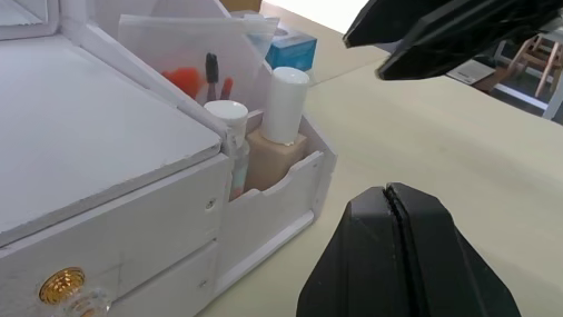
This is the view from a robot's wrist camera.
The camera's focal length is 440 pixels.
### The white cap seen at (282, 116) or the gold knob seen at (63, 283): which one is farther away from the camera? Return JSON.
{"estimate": "white cap"}

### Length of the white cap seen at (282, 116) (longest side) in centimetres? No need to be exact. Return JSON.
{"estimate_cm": 5}

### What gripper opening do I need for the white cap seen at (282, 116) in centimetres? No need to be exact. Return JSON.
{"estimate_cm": 2}

